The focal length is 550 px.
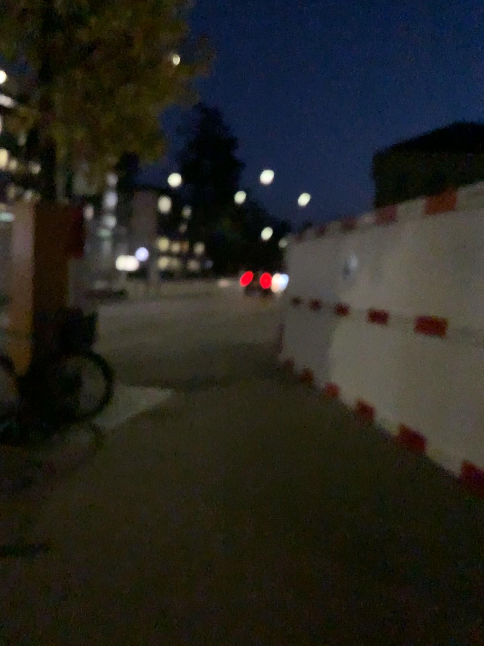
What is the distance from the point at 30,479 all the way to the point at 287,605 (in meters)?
1.99

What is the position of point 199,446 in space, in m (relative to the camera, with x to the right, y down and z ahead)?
(-0.33, 1.04, 4.38)

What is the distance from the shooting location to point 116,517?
3.06 metres

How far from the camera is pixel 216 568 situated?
259 centimetres

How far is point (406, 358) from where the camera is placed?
4957mm

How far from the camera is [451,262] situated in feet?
14.0

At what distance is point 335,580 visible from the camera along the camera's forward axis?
8.27ft

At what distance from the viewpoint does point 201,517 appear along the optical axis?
3.11 metres

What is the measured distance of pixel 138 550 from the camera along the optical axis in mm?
2711

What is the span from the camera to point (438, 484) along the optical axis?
12.5 feet

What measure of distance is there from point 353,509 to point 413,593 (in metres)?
0.85

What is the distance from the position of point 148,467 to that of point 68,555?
1.24m

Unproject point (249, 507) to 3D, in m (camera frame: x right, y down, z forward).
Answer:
(0.05, 1.14, 3.27)

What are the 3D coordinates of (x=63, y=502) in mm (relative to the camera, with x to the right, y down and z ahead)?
(-1046, 1093, 3232)

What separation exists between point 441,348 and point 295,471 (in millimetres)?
1544

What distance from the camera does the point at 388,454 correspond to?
14.5 ft
